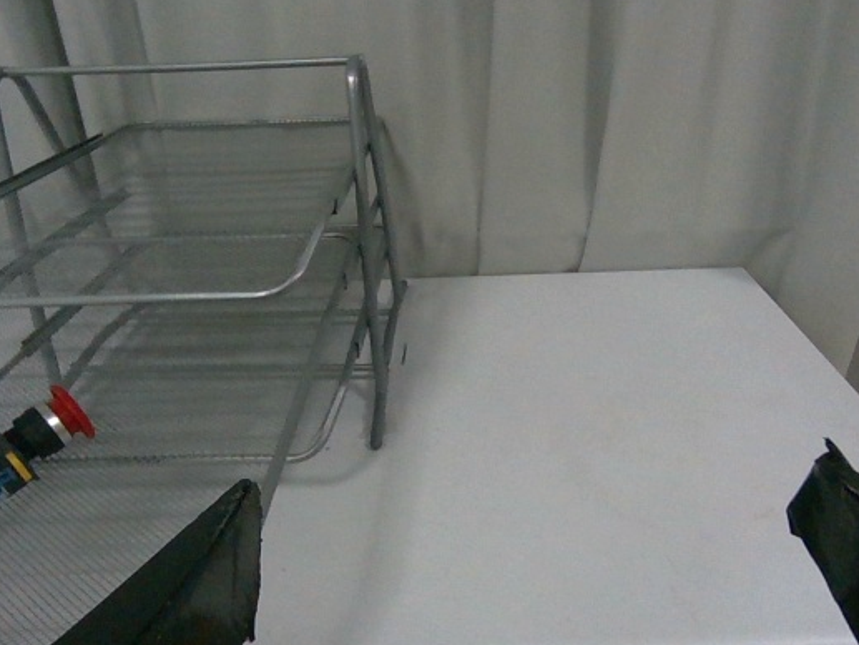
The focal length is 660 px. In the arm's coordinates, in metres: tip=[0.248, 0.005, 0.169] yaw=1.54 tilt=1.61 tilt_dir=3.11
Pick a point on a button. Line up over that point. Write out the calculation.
Button: pixel (2, 448)
Where the gripper would land: below the picture
Gap right in the picture ≈ -0.251 m
Gap up in the picture ≈ 0.201 m
Picture right, in the arm's axes = (cos(yaw), sin(yaw)) = (cos(1.54), sin(1.54)) = (0.031, 1.000)
Picture up, in the arm's axes = (-sin(yaw), cos(yaw)) = (-1.000, 0.031)
Move = gap right × picture right + gap up × picture up = -0.251 × (0.031, 1.000) + 0.201 × (-1.000, 0.031) = (-0.209, -0.245) m
Target = tip + move = (0.248, 0.005) + (-0.209, -0.245) = (0.039, -0.240) m
Length of the move = √((-0.209)² + (-0.245)²) = 0.322 m
Lined up before the move (within 0.02 m)? 0.322 ≥ 0.02, so no
